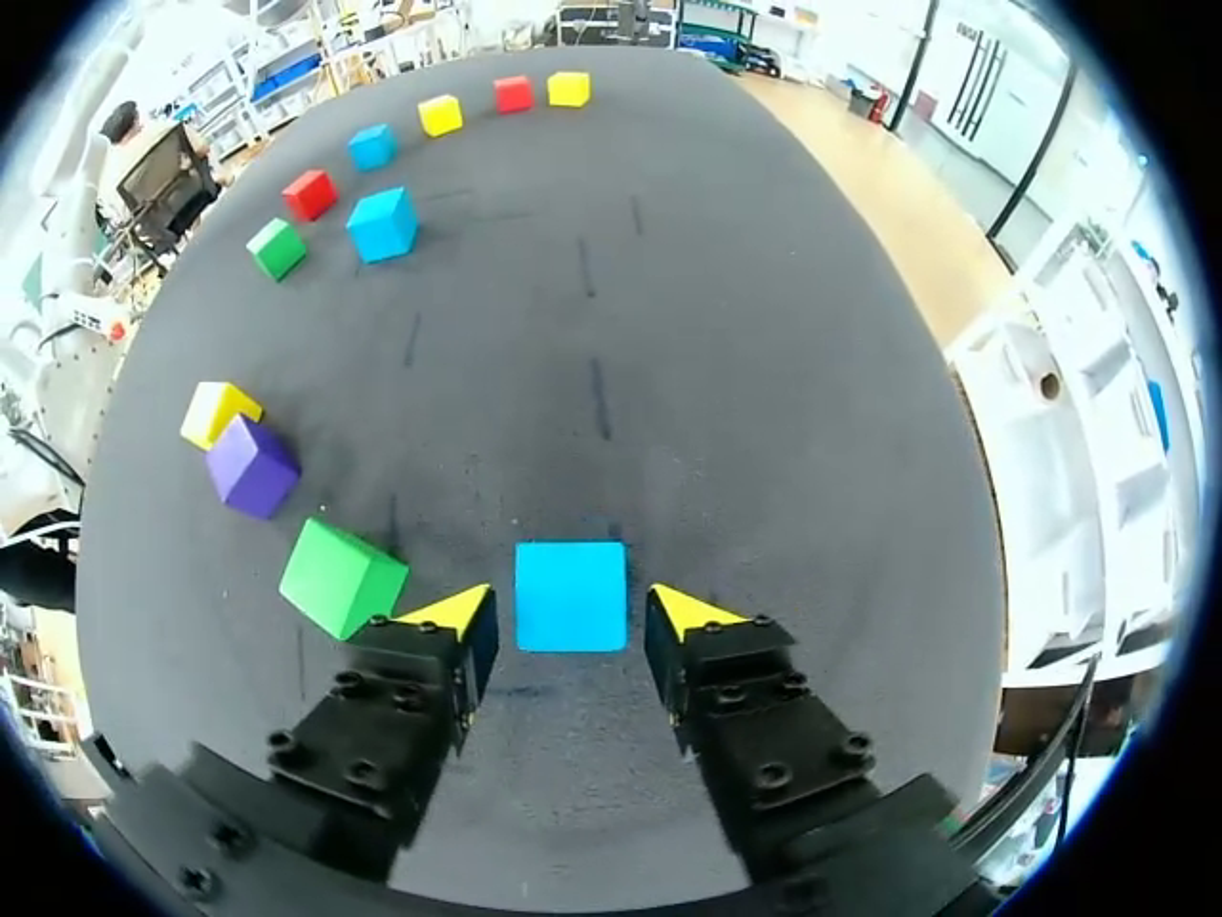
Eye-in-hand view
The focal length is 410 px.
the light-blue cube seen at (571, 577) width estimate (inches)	1.2
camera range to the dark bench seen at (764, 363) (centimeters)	16.4
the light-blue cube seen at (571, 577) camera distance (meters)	0.104
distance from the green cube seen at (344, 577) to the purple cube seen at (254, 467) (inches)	2.6
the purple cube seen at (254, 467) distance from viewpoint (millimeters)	119
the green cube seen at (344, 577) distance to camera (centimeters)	10.2
